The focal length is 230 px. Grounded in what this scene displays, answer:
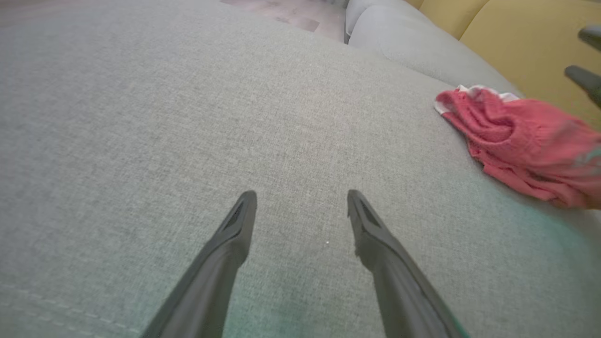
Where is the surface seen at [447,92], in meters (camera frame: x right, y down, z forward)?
(0.160, -0.095, 0.247)

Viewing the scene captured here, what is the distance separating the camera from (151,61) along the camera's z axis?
184mm

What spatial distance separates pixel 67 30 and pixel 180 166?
0.654 ft

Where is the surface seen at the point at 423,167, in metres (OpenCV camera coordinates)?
(0.099, -0.010, 0.183)

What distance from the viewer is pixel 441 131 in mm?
226

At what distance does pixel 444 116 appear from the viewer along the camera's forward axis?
9.77 inches

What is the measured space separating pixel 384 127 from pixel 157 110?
179 mm

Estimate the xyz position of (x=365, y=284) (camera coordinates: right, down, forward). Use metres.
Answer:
(0.034, 0.055, 0.120)

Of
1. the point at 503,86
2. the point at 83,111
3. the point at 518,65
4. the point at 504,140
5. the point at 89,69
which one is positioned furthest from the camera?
the point at 518,65

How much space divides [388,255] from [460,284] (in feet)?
0.320

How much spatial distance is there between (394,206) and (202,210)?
11.9cm

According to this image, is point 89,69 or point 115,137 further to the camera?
point 89,69

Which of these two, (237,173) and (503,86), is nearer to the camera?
(237,173)

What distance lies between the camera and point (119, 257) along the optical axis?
0.326ft

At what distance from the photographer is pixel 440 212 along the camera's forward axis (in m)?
0.160

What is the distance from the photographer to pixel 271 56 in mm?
240

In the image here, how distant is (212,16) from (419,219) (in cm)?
33.5

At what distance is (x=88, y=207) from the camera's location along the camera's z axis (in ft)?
0.353

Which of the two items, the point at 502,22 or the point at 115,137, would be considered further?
the point at 502,22

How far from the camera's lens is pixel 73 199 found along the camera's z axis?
0.108 meters

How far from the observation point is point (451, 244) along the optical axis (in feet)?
0.482

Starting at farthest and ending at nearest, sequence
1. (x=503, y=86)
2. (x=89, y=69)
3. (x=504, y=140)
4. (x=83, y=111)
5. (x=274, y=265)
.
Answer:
(x=503, y=86) → (x=504, y=140) → (x=89, y=69) → (x=83, y=111) → (x=274, y=265)

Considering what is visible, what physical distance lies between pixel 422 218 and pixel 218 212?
0.129 metres
